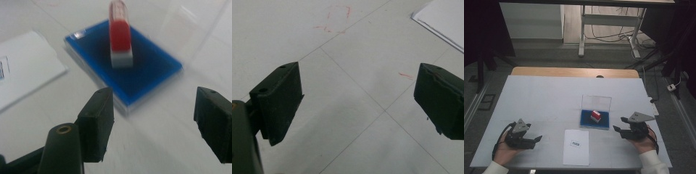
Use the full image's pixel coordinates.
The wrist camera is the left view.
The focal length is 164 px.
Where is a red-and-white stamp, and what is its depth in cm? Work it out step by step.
Position in the image: (121, 38)
Edge pixels: (109, 34), (130, 32)
Apparent size = √((130 - 109)² + (34 - 32)²) = 21 px
Real size ≈ 2.2 cm
Distance = focal length × real size / apparent size = 164 × 2.2 / 21 = 17.2 cm
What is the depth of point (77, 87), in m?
0.187
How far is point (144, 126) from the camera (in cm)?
16.3
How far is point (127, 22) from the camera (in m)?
0.157
